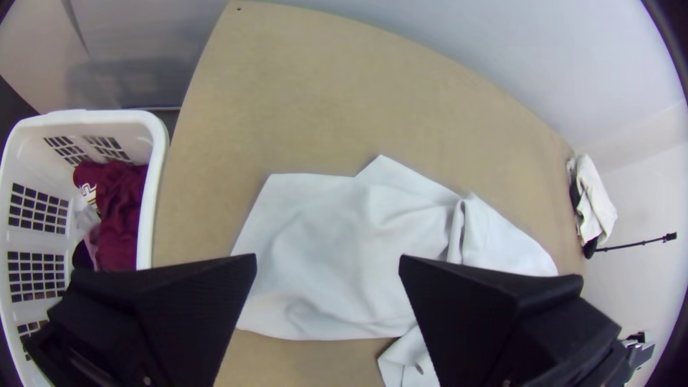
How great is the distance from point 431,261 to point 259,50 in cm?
32.2

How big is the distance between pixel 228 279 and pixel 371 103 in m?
0.292

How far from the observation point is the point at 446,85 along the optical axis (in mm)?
369

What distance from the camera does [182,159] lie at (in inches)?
9.07

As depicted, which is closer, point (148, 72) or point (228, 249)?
point (228, 249)

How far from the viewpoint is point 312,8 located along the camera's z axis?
0.331 meters

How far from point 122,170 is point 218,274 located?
359 millimetres

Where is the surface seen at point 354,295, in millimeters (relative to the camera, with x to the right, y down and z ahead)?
(27, 95, 227)

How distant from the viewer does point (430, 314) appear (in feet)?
0.258

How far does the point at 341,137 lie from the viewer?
28.6cm

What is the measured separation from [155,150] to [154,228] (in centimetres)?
8.6

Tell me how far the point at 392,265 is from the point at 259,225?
14.0cm

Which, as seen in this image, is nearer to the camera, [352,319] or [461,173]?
[352,319]

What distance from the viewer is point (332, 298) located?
0.227 meters

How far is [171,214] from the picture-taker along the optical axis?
218mm

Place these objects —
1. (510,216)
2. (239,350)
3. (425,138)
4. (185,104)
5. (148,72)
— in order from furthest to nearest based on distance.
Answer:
(148,72) → (510,216) → (425,138) → (185,104) → (239,350)

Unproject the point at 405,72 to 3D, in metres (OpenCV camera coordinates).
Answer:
(0.125, -0.201, 0.343)

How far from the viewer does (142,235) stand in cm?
20.4

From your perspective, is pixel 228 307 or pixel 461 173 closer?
pixel 228 307

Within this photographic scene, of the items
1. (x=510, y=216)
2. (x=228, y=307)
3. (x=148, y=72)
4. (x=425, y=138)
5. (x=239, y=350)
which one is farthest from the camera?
(x=148, y=72)

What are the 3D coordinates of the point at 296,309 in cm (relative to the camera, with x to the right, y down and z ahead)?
(-2.9, 10.9, 22.2)

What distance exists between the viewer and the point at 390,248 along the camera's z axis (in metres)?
0.238

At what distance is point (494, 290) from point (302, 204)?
209 millimetres
